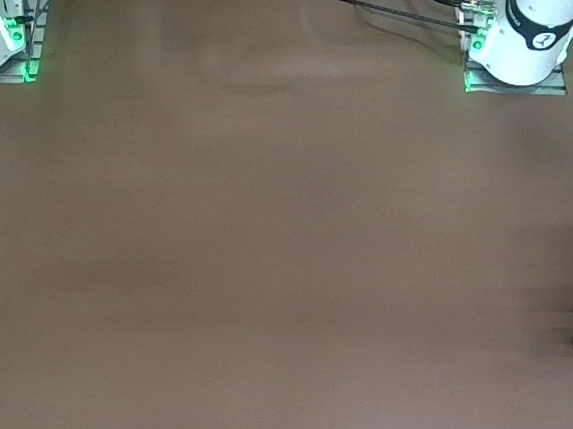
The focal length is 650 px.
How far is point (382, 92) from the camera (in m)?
1.236
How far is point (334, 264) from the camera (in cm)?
112.8
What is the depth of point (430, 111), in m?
1.226
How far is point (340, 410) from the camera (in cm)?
104.7
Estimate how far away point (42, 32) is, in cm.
128.5
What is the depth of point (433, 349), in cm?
108.0
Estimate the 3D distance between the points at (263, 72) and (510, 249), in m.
0.558
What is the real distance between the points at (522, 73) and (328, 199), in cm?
44.8
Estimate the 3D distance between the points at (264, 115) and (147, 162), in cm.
23.4
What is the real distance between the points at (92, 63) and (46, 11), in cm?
15.9
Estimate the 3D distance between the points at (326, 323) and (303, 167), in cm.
29.5
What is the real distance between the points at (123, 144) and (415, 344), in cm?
63.3
